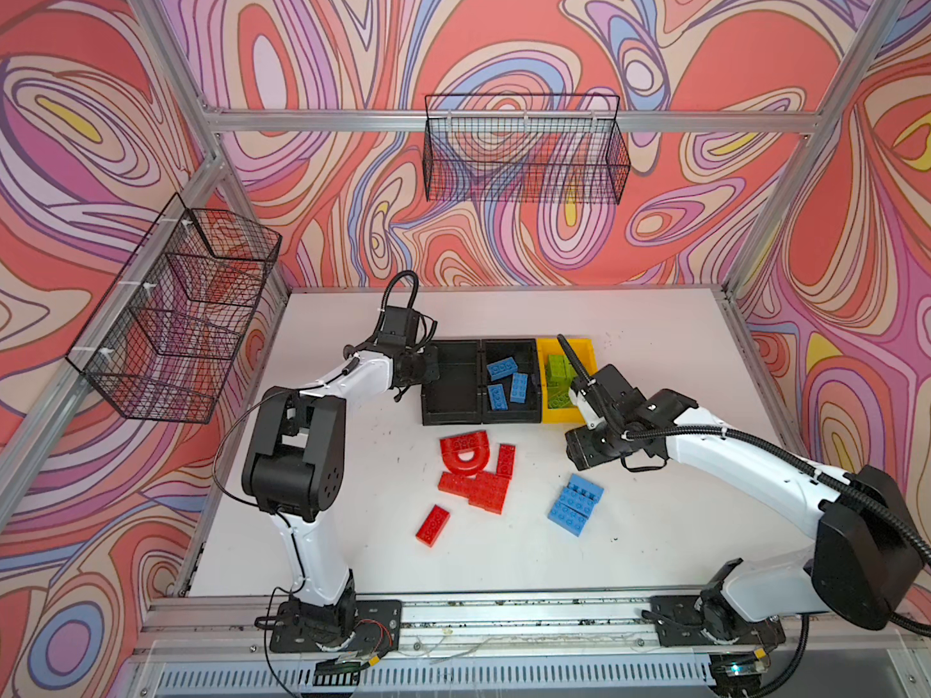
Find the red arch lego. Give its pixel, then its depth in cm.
(477, 442), 94.4 cm
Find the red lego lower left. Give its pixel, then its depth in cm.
(428, 533), 83.0 cm
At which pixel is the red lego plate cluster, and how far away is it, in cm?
(488, 491), 87.7 cm
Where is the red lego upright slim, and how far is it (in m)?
(506, 458), 0.922 m
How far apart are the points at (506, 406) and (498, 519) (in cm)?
22.7
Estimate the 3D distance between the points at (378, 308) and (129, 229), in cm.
40.2
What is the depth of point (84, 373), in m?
0.606
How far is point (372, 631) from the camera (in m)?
0.733
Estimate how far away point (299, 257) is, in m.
1.197
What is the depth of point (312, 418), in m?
0.517
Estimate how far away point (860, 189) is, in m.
0.854
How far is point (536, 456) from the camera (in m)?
0.941
